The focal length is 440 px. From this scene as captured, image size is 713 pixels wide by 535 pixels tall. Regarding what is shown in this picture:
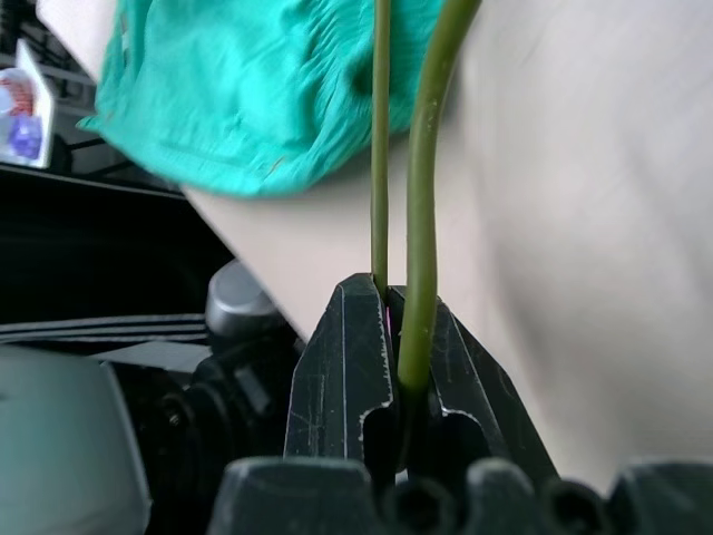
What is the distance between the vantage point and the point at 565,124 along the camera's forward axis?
0.362 feet

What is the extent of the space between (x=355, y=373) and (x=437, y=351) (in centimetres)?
1.4

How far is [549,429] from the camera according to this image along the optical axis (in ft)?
0.358

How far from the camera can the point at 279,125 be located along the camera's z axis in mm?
169

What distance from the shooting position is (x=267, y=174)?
0.175m

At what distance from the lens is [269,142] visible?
177mm

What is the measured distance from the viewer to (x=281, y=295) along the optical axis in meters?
0.184

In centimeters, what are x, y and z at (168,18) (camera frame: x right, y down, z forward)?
(-10.5, -14.3, 25.1)

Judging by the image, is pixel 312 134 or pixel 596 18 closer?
pixel 596 18

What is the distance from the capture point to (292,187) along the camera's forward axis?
0.543ft

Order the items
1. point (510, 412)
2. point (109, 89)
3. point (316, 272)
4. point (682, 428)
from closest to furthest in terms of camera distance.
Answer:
point (510, 412), point (682, 428), point (316, 272), point (109, 89)

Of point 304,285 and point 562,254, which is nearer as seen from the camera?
point 562,254

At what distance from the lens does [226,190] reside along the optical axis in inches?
7.73

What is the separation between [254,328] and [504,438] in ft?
1.330

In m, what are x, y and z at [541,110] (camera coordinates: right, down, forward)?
(0.050, -0.041, 0.114)

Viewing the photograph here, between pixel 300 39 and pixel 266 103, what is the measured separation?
0.027m

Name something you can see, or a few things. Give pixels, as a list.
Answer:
- wire [422, 167]

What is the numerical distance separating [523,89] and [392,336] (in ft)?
0.271
